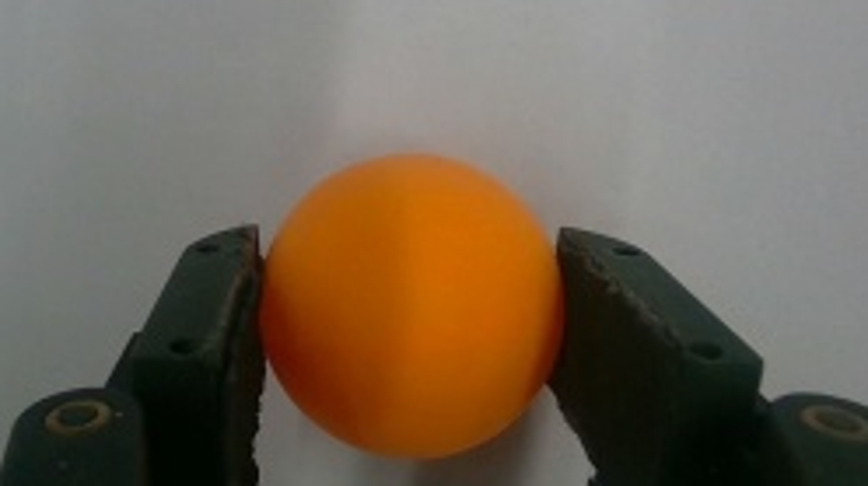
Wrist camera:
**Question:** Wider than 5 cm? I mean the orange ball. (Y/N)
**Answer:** N.

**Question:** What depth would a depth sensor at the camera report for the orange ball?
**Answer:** Depth: 7.9 cm.

